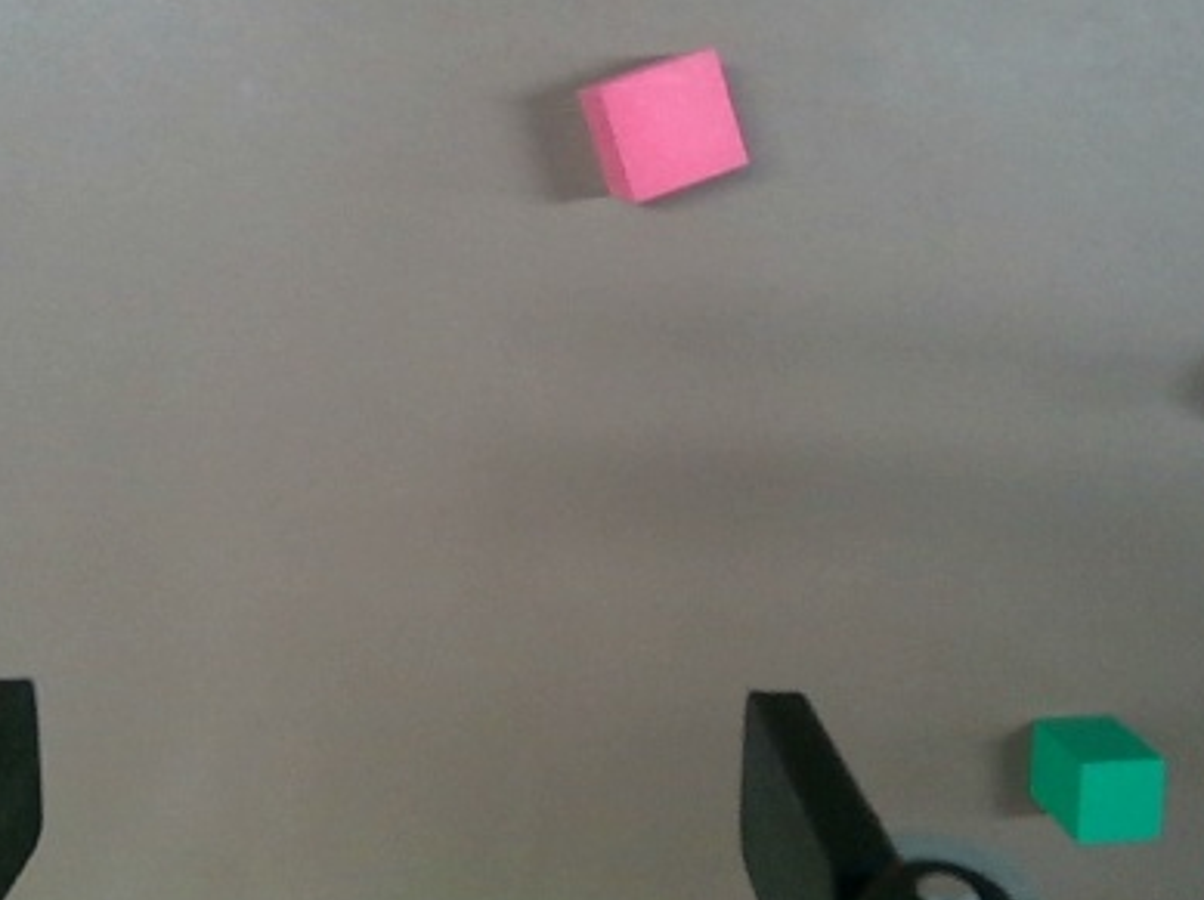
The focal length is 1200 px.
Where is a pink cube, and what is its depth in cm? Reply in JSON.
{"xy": [660, 119], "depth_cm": 57.8}
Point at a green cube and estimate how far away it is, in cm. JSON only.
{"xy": [1094, 771], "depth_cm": 66.1}
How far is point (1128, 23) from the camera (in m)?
0.650
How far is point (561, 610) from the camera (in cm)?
67.5
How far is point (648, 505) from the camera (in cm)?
67.0
